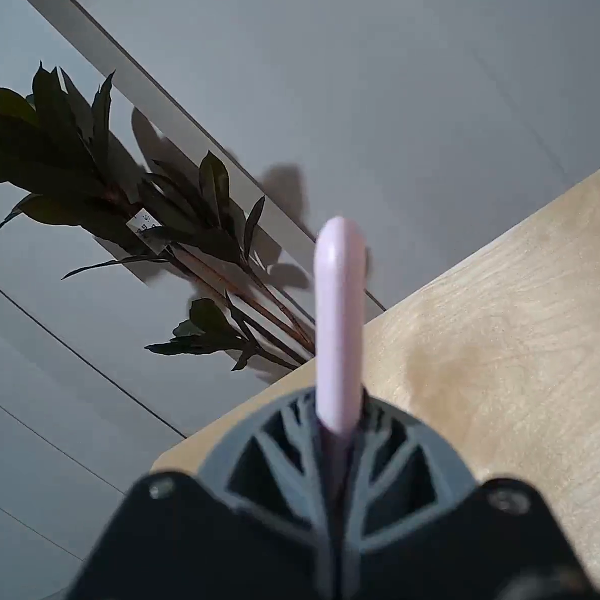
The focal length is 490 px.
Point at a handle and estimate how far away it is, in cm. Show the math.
Location: (336, 317)
Endpoints: (336, 435), (341, 217)
Apparent size = sqrt((341 - 336)**2 + (435 - 217)**2) = 218 px
True size ~ 4.5 cm
Depth = focal length * true size / apparent size = 490 * 4.5 / 218 = 10.1 cm
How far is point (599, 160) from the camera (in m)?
1.29
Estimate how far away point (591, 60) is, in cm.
116.5
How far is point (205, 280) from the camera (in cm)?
155.0
